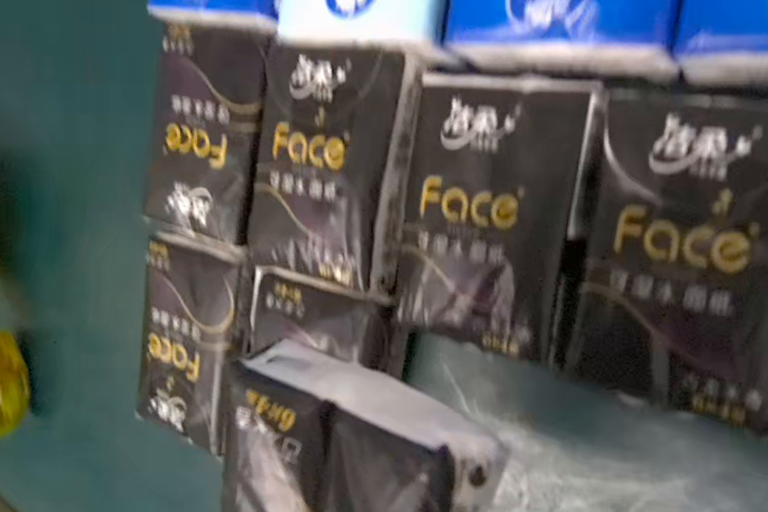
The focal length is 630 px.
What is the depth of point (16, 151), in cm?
29.1
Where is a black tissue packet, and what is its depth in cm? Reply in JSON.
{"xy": [216, 61], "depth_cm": 19.6}
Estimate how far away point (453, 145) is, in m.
0.158
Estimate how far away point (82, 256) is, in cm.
27.0
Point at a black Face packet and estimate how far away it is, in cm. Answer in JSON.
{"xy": [501, 142], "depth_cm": 15.2}
